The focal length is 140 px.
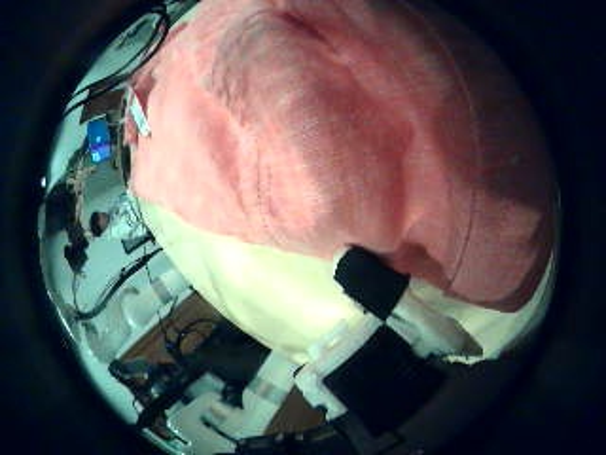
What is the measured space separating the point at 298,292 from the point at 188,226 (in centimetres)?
17.4

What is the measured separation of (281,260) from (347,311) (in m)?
0.07

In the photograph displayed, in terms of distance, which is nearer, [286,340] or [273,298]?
[273,298]

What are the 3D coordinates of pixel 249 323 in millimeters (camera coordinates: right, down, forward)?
(-97, 195, 235)

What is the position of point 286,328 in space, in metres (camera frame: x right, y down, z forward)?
(-0.016, 0.142, 0.165)

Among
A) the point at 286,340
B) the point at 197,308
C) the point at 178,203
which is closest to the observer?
the point at 178,203

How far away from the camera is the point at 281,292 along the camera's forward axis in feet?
0.42

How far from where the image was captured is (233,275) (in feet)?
0.52

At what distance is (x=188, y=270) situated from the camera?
0.29m

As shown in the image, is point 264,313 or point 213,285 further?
point 213,285

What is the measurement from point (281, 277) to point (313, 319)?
0.192ft

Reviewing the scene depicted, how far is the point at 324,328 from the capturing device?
126mm

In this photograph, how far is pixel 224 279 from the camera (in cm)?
18.2

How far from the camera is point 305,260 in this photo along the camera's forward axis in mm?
96

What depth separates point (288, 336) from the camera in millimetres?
179

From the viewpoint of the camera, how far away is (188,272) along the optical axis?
0.990ft

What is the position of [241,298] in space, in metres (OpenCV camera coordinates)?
(-0.083, 0.109, 0.184)

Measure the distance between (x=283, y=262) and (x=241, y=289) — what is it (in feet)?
0.33

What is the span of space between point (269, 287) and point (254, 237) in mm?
56

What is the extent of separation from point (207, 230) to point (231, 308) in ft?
0.60

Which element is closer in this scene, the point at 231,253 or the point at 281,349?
the point at 231,253

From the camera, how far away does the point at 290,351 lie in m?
0.22

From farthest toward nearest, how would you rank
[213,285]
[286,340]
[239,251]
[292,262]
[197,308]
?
[197,308] > [213,285] > [286,340] > [239,251] > [292,262]
